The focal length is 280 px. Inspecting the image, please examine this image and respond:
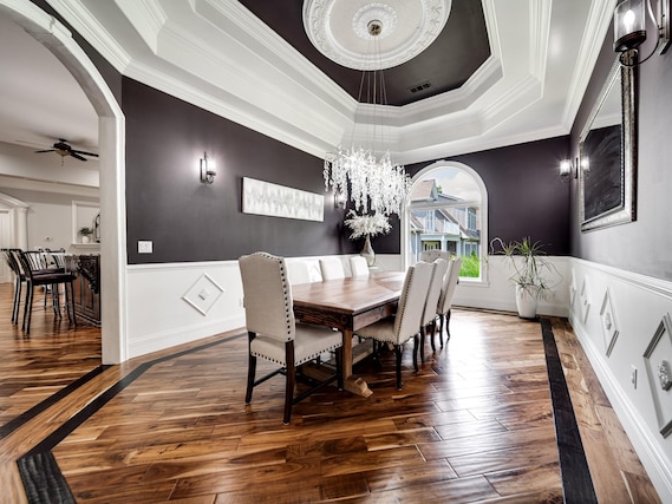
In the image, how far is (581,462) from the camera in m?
1.34

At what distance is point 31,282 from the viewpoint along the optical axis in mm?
3543

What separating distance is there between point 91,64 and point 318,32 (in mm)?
2021

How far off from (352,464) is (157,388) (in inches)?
63.6

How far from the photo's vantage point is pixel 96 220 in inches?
339

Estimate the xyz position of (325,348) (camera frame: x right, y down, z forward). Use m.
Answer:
(-0.07, 0.67, 1.93)

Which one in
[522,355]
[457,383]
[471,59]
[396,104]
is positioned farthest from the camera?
[396,104]

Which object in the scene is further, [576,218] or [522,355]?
[576,218]

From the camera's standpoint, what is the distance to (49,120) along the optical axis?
4873 mm

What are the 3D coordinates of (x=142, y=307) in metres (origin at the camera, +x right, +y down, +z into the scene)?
(-1.88, 0.54, 2.80)

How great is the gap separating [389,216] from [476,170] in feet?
5.81

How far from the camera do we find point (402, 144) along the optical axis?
5.00 meters

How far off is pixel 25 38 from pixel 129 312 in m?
2.91

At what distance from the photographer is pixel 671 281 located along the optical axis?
3.82ft

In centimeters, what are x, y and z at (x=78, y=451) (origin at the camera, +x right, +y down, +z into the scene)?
(-132, 103, 149)

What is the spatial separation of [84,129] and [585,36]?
7324mm

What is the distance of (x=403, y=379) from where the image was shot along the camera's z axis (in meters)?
2.25

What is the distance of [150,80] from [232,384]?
3.02 meters

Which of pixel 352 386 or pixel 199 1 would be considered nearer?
pixel 352 386

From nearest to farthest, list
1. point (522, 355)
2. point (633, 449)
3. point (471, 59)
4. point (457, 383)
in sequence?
1. point (633, 449)
2. point (457, 383)
3. point (522, 355)
4. point (471, 59)

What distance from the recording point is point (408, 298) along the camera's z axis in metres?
2.01

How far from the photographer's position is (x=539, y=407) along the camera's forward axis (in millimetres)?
1799
